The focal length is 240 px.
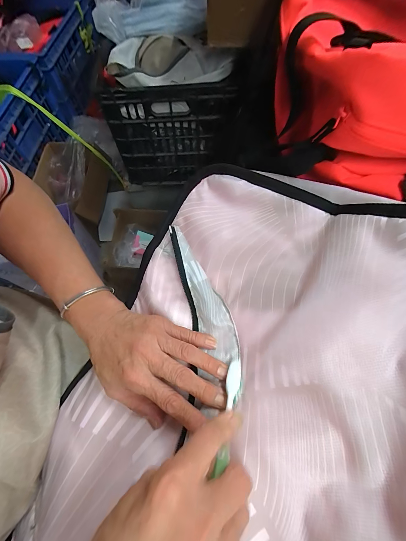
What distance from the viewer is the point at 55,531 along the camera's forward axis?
0.675 ft

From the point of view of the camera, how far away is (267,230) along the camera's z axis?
0.858ft

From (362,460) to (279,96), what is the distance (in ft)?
1.341

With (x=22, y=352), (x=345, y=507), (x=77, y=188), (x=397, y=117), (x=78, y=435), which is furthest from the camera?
(x=77, y=188)

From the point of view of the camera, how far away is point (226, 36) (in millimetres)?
573

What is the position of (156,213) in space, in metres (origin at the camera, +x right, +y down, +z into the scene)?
(-0.169, -0.202, 0.870)

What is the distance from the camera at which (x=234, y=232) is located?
273 mm

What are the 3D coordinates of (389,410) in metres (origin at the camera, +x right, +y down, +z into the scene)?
(0.132, 0.099, 0.175)

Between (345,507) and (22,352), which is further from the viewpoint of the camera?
(22,352)

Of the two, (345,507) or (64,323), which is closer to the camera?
(345,507)

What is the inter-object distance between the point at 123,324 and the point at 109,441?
0.115m

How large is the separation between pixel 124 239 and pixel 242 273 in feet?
2.460

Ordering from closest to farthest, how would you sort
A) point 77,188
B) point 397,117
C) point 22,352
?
1. point 397,117
2. point 22,352
3. point 77,188

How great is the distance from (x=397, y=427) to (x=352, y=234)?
149mm

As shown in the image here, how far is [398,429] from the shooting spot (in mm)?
171

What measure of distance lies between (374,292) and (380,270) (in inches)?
0.77

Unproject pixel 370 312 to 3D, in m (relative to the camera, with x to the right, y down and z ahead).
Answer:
(0.130, 0.033, 0.194)

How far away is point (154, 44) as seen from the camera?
587mm

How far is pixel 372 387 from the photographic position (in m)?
0.182

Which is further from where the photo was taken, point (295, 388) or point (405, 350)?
point (295, 388)

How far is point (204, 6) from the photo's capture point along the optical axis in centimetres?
57.1

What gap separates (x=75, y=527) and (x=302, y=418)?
218 mm

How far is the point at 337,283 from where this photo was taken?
0.701 feet
